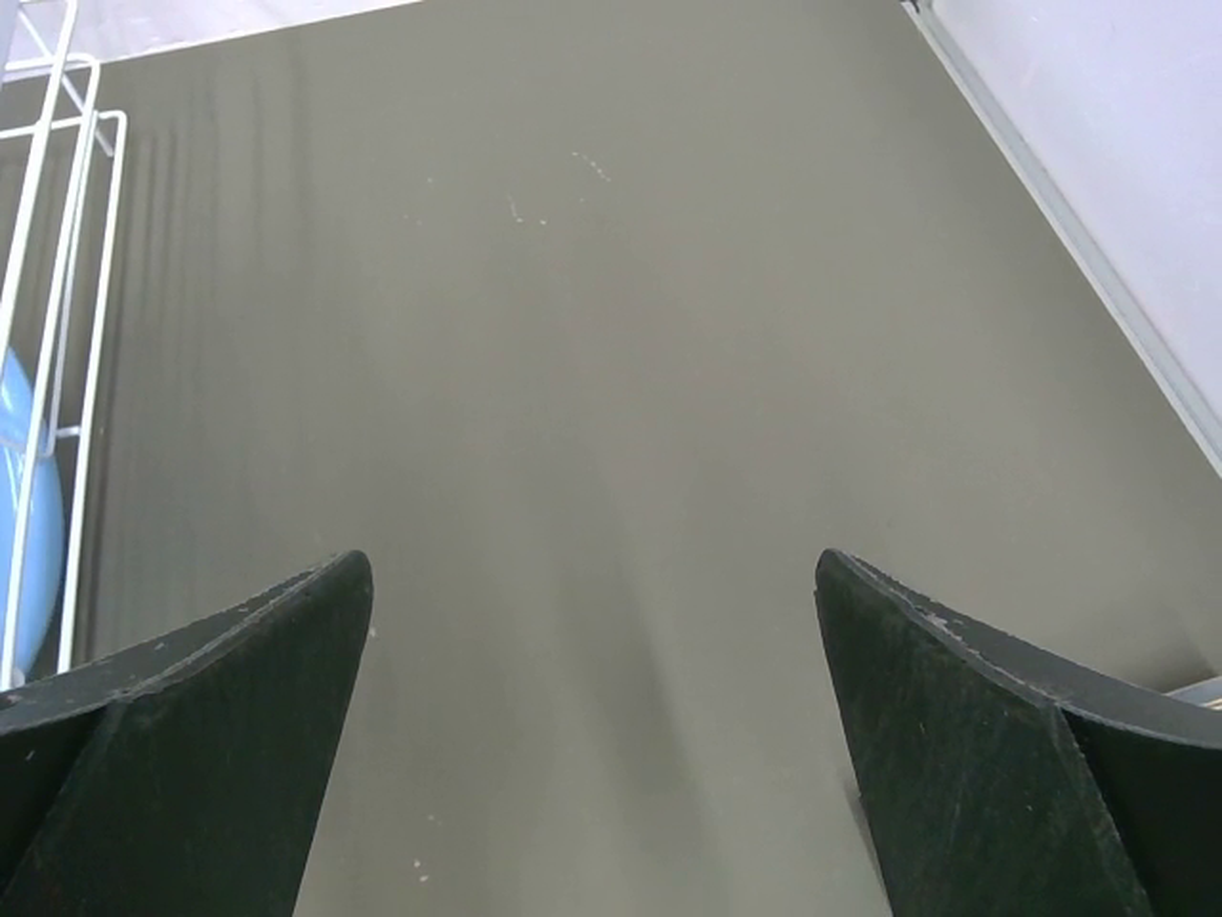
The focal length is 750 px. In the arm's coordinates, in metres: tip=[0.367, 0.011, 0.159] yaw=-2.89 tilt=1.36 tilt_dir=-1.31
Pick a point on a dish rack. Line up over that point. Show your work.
Dish rack: pixel (27, 276)
Where the gripper would land: (618, 700)
Error right in the image ~ -0.288 m
Error up in the image ~ 0.200 m
Image right, in the arm's axes = (cos(yaw), sin(yaw)) = (cos(-2.89), sin(-2.89)) = (-0.969, -0.249)
Image up, in the arm's axes = (-sin(yaw), cos(yaw)) = (0.249, -0.969)
Move = error right * image right + error up * image up = -0.288 * (-0.969, -0.249) + 0.200 * (0.249, -0.969) = (0.329, -0.122) m
Target = tip + move = (0.367, 0.011) + (0.329, -0.122) = (0.696, -0.111) m
Distance to move = sqrt(0.329**2 + (-0.122)**2) = 0.351 m
Lined up to begin with (within 0.02 m)? 0.351 >= 0.02, so no
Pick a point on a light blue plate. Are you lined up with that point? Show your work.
Light blue plate: pixel (44, 539)
Where the gripper would land: (618, 700)
Error right in the image ~ -0.223 m
Error up in the image ~ 0.057 m
Image right, in the arm's axes = (cos(yaw), sin(yaw)) = (cos(-2.89), sin(-2.89)) = (-0.969, -0.249)
Image up, in the arm's axes = (-sin(yaw), cos(yaw)) = (0.249, -0.969)
Move = error right * image right + error up * image up = -0.223 * (-0.969, -0.249) + 0.057 * (0.249, -0.969) = (0.230, 0.000) m
Target = tip + move = (0.367, 0.011) + (0.230, 0.000) = (0.597, 0.011) m
Distance to move = sqrt(0.230**2 + 0.000**2) = 0.230 m
Lined up (within 0.02 m)? 0.230 >= 0.02, so no
